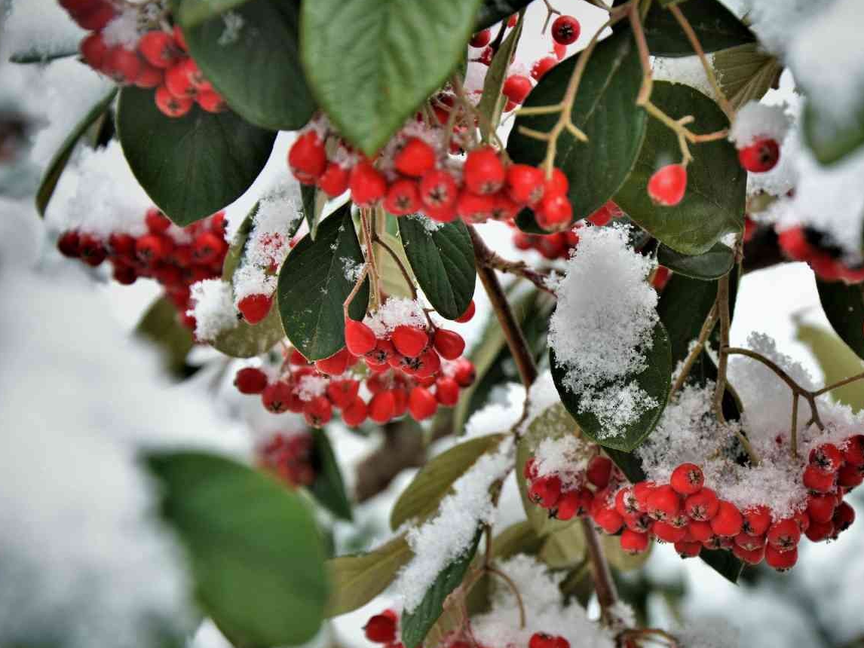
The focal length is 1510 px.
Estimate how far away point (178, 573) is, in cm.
21.0
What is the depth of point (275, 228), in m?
0.327
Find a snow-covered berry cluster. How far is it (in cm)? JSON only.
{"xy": [156, 253], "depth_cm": 40.1}
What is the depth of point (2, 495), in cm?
21.6
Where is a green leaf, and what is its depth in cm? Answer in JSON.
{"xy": [246, 548], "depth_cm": 21.4}
